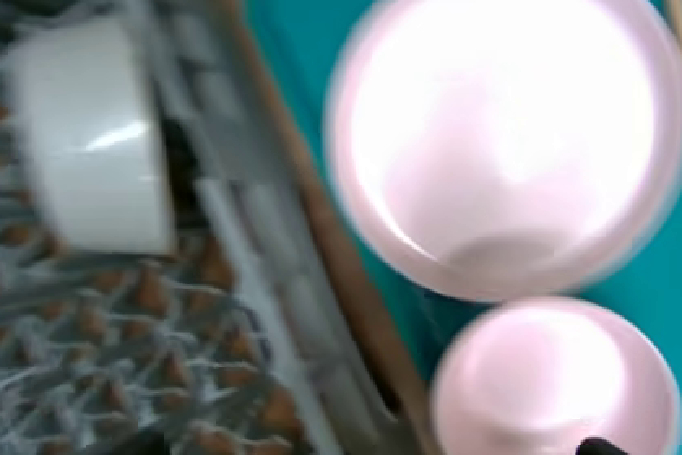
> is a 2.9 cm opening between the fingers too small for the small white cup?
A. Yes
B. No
A
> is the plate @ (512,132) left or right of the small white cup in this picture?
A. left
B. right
B
